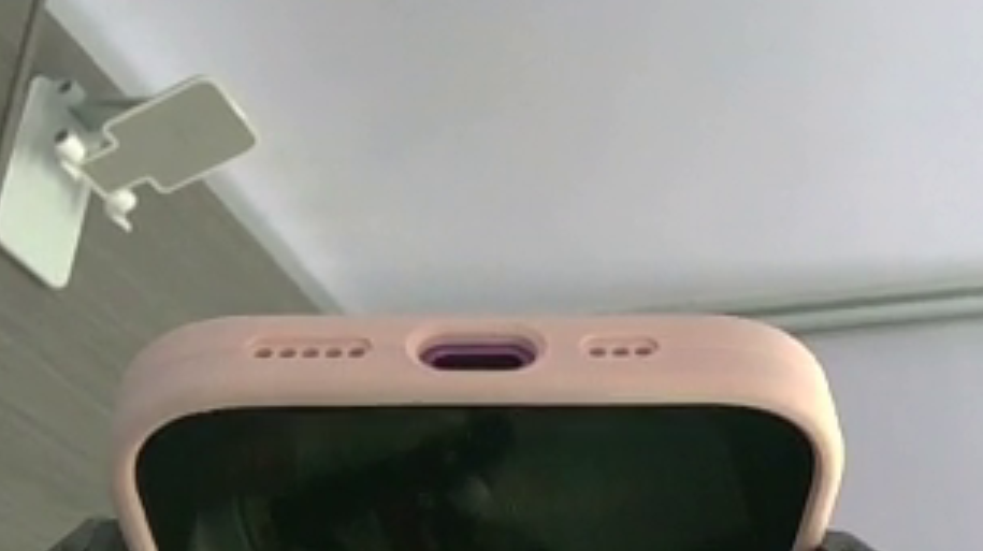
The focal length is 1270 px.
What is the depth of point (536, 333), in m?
0.126
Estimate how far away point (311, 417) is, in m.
0.121
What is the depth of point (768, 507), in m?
0.131
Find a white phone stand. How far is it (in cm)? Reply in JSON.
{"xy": [78, 146], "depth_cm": 68.2}
